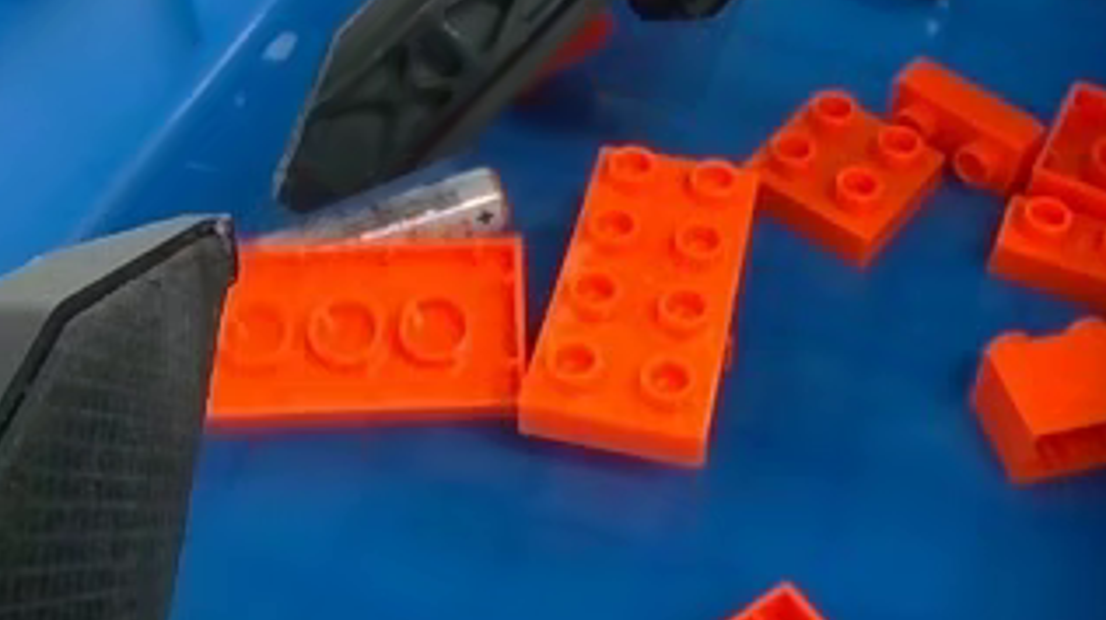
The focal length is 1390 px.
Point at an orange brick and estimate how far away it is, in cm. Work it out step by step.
Location: (628, 366)
Opposite edges: (556, 285), (728, 319)
Span in the image = sqrt((728 - 556)^2 + (319 - 285)^2) = 175 px
Physical span ≈ 2.9 cm
Depth = focal length * physical span / span in the image = 1390 * 2.9 / 175 = 23.0 cm
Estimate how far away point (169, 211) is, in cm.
26.4
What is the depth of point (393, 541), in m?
0.22
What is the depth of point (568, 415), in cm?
21.3
